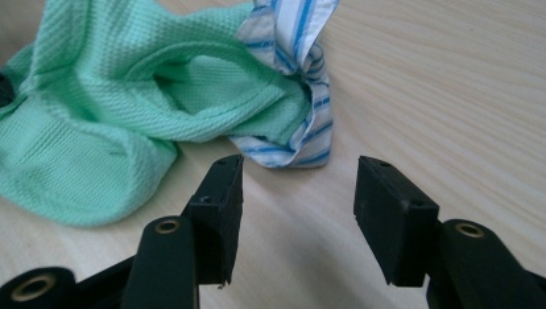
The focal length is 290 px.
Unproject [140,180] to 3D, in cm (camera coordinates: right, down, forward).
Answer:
(-6.4, 1.2, 13.8)

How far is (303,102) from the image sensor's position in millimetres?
153

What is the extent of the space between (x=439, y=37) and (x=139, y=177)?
8.66 inches

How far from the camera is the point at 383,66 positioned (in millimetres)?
194

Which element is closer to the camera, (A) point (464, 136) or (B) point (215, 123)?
(B) point (215, 123)

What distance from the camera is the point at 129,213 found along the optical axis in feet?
0.463

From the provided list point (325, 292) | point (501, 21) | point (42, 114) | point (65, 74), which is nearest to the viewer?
point (325, 292)

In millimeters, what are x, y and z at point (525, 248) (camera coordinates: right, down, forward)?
(115, 43, 131)

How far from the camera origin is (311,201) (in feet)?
0.479

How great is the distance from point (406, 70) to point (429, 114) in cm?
3.7

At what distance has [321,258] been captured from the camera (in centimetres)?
13.2

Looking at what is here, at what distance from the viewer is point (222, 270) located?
0.074 metres

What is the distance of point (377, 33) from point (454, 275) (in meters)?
0.196

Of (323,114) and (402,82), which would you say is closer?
(323,114)

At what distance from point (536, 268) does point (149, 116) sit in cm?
19.1

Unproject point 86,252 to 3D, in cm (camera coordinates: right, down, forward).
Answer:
(-9.0, 4.7, 13.6)

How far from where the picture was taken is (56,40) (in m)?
0.135

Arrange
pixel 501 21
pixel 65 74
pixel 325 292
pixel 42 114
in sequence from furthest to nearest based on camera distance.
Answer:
pixel 501 21, pixel 42 114, pixel 65 74, pixel 325 292

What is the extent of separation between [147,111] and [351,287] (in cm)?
12.7

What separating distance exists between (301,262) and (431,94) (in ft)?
0.435

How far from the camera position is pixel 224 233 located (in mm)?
72

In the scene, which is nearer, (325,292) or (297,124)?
(325,292)

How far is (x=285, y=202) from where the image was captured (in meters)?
0.146
